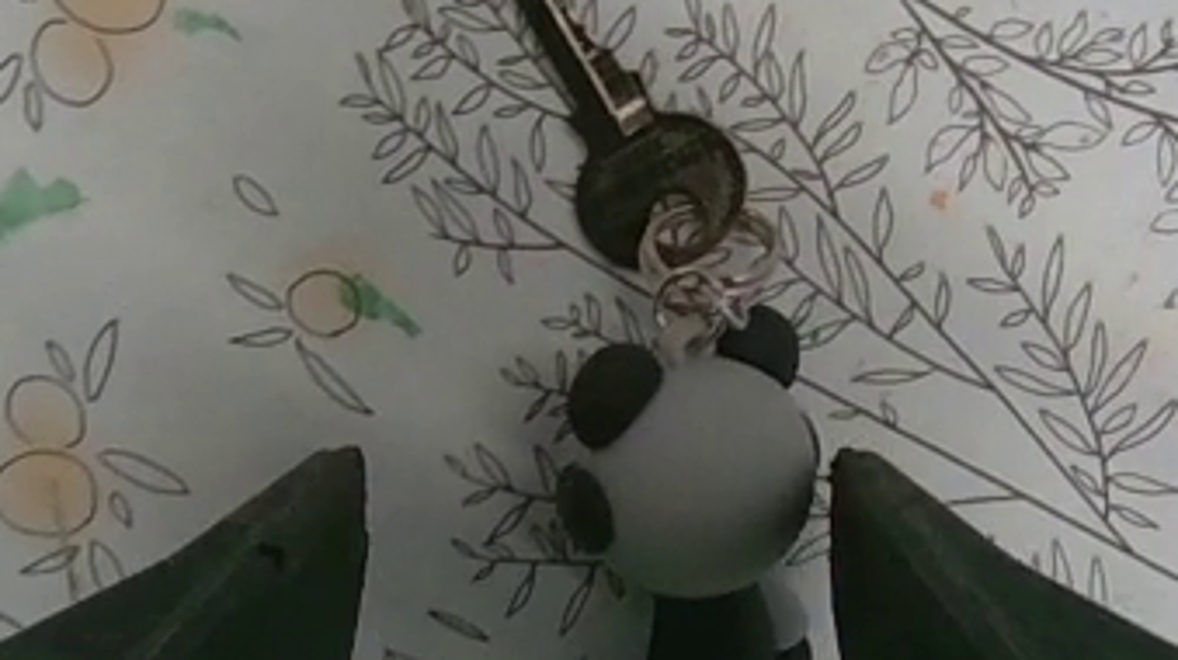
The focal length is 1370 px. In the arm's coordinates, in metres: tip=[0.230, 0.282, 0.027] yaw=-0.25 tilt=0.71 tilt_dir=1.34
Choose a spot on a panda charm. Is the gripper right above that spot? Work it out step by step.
Panda charm: at (693, 484)
Going straight down, the gripper lands at: (593, 485)
Error right in the image ≈ 0.010 m
Error up in the image ≈ 0.004 m
Image right, in the arm's axes = (cos(yaw), sin(yaw)) = (cos(-0.25), sin(-0.25)) = (0.969, -0.247)
Image up, in the arm's axes = (-sin(yaw), cos(yaw)) = (0.247, 0.969)
Move = error right × image right + error up × image up = 0.010 × (0.969, -0.247) + 0.004 × (0.247, 0.969) = (0.011, 0.001) m
New position = tip + move = (0.230, 0.282) + (0.011, 0.001) = (0.241, 0.283) m
Length of the move = √(0.011² + 0.001²) = 0.011 m
Lined up (within 0.02 m)? 0.011 < 0.02, so yes
